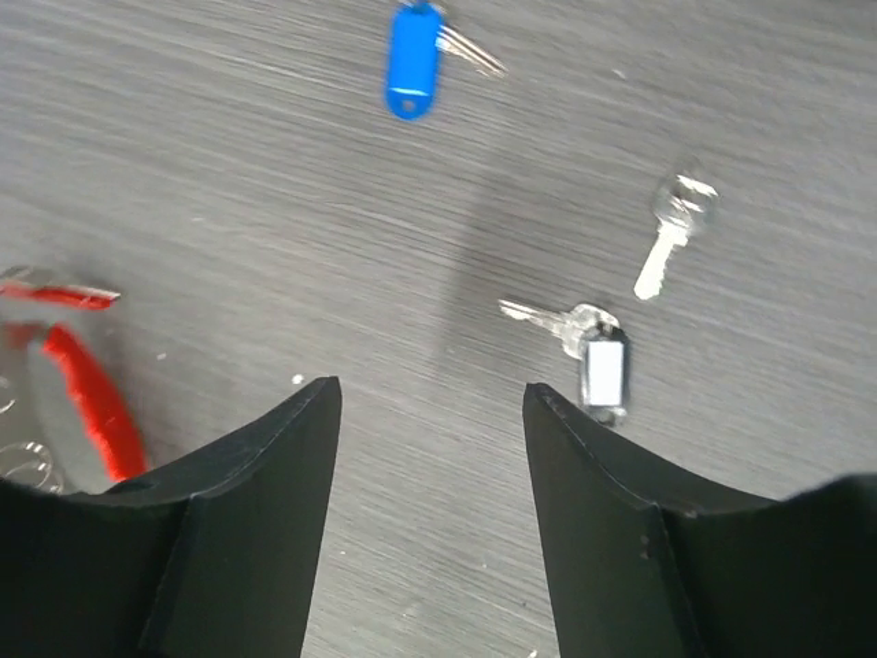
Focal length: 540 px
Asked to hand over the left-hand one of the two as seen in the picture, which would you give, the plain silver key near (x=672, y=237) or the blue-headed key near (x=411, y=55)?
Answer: The blue-headed key.
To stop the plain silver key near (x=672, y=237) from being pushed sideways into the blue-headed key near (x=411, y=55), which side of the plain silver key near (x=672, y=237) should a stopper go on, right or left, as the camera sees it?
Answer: Left.
